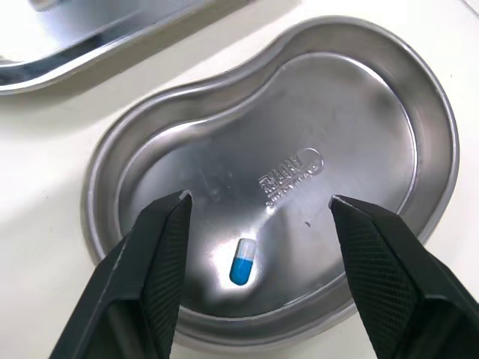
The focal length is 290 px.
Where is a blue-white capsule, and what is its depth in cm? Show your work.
Position in the image: (242, 265)
Edge pixels: (237, 284), (248, 239)
Span in the image = sqrt((248 - 237)^2 + (284 - 239)^2) = 46 px
Physical span ≈ 2.0 cm
Depth = focal length * physical span / span in the image = 290 * 2.0 / 46 = 12.6 cm
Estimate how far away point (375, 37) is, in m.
0.152
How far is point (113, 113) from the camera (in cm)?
13.7
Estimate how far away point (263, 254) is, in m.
0.132
